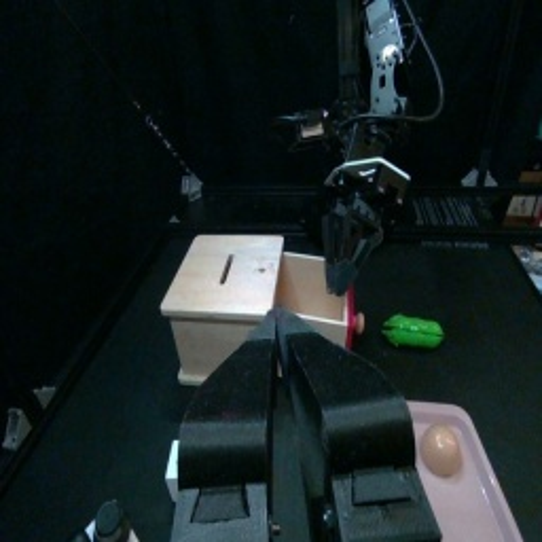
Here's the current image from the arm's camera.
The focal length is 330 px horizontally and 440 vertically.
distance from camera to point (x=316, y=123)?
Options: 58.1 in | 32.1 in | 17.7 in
17.7 in
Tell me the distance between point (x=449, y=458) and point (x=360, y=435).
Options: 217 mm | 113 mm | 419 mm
419 mm
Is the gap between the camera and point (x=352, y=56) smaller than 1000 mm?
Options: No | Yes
Yes
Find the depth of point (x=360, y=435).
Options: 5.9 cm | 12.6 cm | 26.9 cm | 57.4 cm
5.9 cm
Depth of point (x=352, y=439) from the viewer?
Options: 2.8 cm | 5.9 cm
5.9 cm
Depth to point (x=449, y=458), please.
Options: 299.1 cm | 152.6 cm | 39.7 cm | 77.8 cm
39.7 cm
